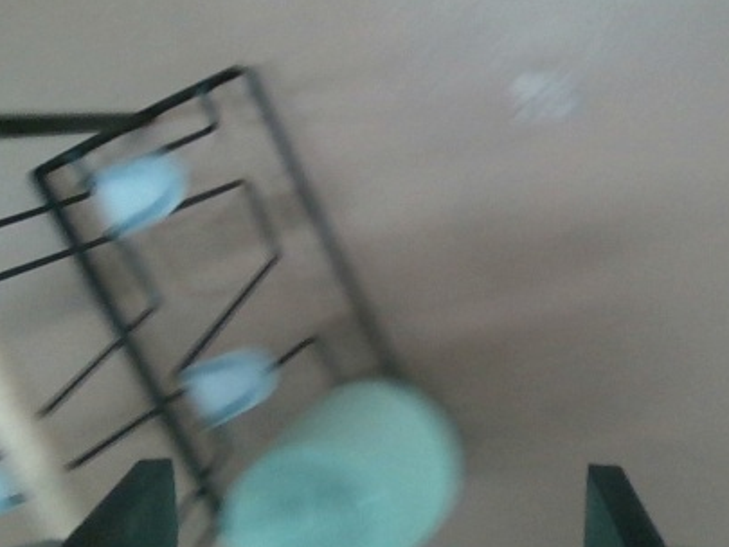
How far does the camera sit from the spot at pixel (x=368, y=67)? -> I'd say 0.344m.
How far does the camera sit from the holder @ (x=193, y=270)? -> I'd say 0.387m.
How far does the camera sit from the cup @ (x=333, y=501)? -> I'd say 0.264m.
